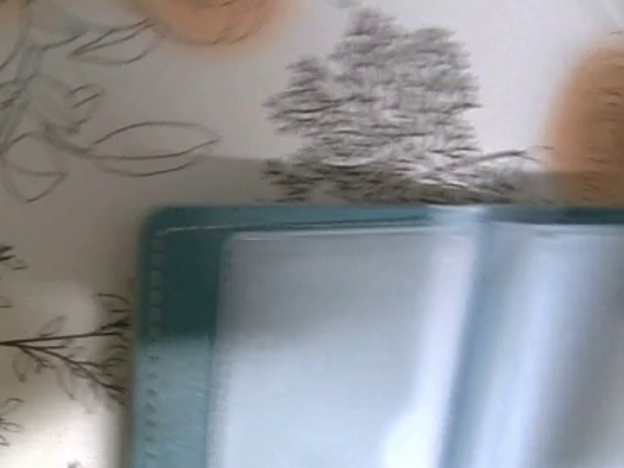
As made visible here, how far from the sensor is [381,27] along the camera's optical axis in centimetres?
12.3

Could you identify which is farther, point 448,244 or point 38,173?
point 448,244

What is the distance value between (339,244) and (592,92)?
7.9cm

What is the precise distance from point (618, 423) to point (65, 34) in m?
0.158

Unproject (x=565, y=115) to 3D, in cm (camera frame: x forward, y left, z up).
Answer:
(15.2, -5.8, 2.7)

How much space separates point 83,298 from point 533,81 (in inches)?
4.05

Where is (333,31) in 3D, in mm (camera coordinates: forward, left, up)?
(118, -4, 35)

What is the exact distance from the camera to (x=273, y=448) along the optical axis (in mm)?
119

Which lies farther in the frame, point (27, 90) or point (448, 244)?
point (448, 244)

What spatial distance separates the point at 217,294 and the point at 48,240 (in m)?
0.028

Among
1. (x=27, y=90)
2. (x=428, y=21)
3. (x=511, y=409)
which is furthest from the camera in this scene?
(x=511, y=409)

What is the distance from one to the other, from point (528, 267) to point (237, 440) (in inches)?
2.81

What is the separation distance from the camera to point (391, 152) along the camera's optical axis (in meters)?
0.130

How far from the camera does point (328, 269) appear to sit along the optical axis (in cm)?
11.7

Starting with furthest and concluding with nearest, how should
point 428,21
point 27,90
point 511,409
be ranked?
point 511,409 > point 428,21 > point 27,90

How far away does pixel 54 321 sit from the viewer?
0.104 m

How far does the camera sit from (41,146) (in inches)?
3.86

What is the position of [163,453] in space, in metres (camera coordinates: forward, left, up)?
(0.112, 0.026, -0.039)

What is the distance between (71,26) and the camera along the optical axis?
3.82 inches

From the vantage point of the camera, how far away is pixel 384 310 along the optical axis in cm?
12.5

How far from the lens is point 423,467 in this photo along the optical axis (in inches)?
5.52
